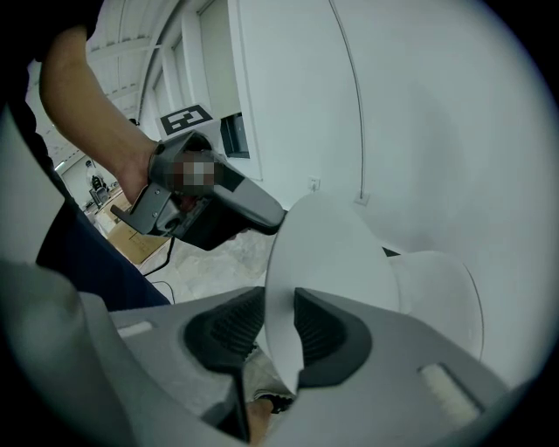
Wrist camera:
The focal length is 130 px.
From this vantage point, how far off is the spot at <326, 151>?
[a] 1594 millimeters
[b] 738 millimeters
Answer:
[b]
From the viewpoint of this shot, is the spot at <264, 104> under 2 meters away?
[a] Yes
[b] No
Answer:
[a]
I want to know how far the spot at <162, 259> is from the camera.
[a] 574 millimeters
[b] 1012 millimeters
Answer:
[b]
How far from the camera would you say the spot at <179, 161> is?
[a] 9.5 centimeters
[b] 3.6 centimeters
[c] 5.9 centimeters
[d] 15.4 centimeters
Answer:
[a]
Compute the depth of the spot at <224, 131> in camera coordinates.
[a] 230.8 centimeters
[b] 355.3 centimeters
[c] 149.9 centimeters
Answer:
[c]
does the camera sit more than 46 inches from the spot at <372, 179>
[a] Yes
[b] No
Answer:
[b]
